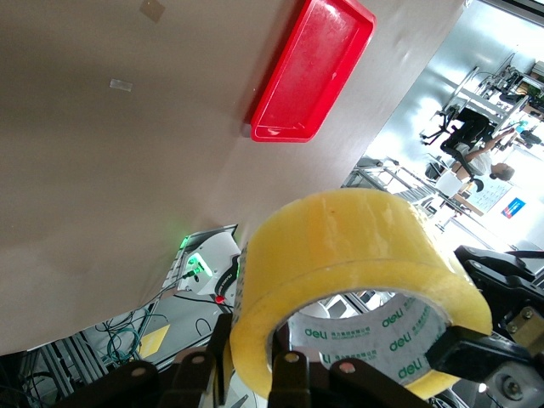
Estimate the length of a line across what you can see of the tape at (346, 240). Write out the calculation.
Physical size ≈ 9.4 cm
Opposite edges: (236, 292), (479, 294)
Size in the image = √((479 − 236)² + (294 − 292)²) = 243 px
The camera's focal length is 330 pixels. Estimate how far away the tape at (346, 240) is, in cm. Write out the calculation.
Depth = focal length × physical size ÷ size in the image = 330 × 9.4 ÷ 243 = 12.8 cm
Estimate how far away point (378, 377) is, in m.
0.103
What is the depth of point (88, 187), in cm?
55.0
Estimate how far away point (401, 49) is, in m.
1.015
